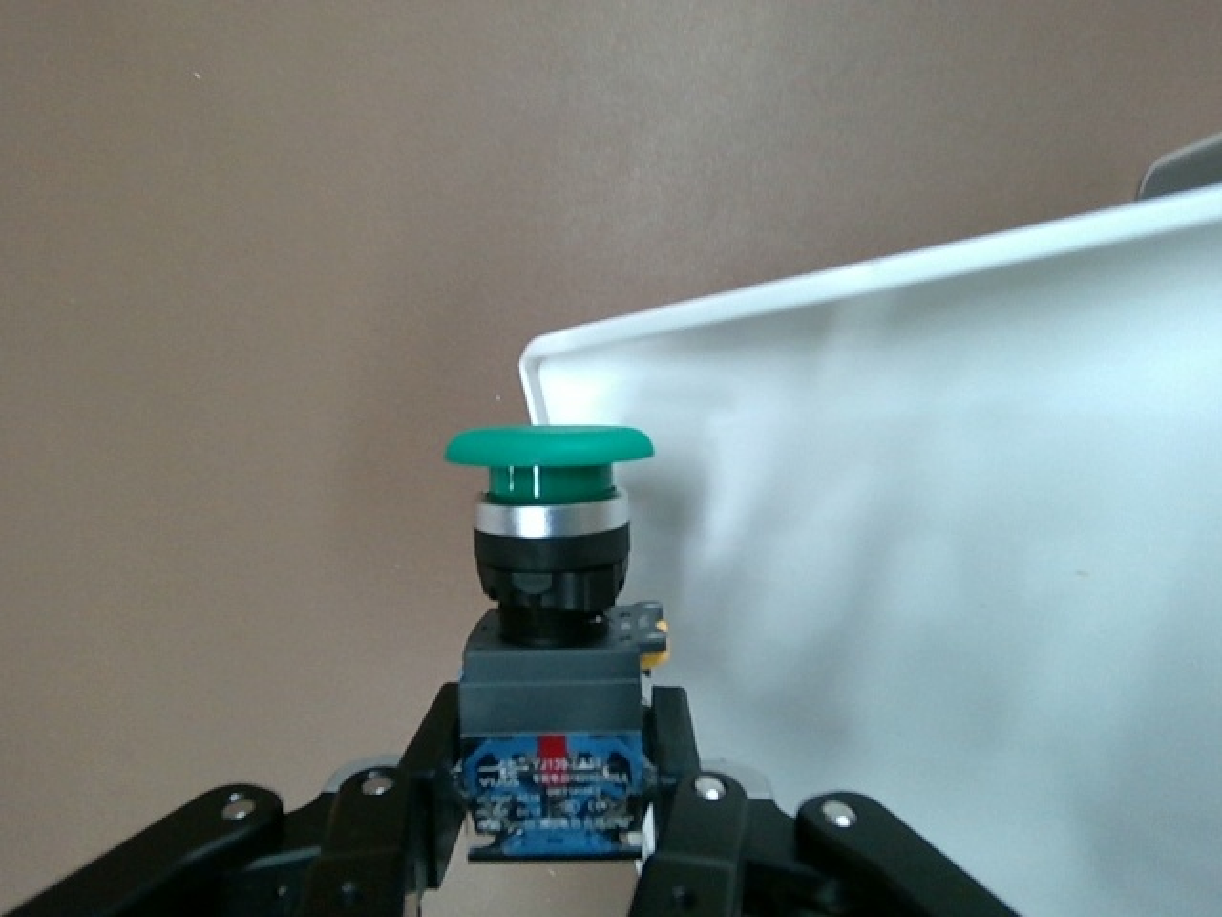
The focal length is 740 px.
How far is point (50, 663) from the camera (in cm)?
35.9
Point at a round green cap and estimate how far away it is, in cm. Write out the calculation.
Position in the image: (537, 463)
Edges: (548, 426), (548, 503)
Size in the image = 503 - 426 = 77 px
True size ≈ 1.4 cm
Distance from the camera = focal length * true size / size in the image = 740 * 1.4 / 77 = 13.5 cm
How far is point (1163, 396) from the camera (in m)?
0.198
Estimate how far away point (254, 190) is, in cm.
28.8
